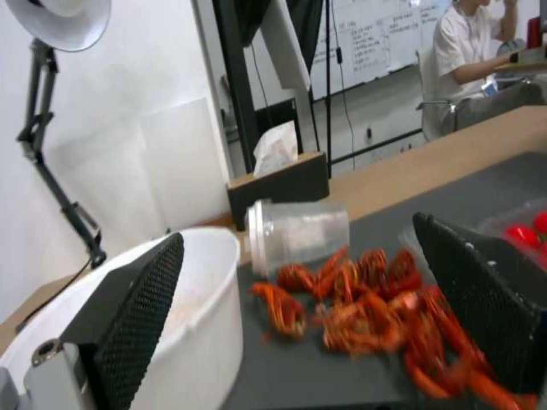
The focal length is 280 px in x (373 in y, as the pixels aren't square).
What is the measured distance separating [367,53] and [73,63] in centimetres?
237.1

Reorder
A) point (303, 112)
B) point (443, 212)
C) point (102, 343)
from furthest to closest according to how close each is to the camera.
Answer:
point (303, 112) → point (443, 212) → point (102, 343)

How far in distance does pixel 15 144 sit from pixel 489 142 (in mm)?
1066

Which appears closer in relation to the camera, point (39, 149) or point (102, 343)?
point (102, 343)

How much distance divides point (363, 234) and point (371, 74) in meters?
2.341

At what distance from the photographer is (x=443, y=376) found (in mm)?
202

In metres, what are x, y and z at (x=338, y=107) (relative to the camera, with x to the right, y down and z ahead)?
(0.647, -0.725, 2.711)

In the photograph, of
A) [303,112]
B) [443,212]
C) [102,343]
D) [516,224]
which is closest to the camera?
[102,343]

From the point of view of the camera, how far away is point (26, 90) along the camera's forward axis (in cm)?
57.3

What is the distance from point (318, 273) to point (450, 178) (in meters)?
0.356

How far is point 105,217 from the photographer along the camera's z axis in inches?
25.65

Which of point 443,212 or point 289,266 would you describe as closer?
point 289,266

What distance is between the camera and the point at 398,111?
9.193 ft

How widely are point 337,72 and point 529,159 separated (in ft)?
6.888

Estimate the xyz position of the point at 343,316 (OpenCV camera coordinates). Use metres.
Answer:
(0.070, 0.081, 0.270)

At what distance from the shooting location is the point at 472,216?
1.353 ft

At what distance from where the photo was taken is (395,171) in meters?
0.659

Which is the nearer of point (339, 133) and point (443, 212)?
point (443, 212)

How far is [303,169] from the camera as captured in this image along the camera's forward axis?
61.2cm

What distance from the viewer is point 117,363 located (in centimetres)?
7.3

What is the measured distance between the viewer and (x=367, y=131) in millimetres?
2814

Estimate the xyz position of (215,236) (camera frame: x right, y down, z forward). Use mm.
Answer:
(-73, 29, 352)

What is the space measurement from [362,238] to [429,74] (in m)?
1.812
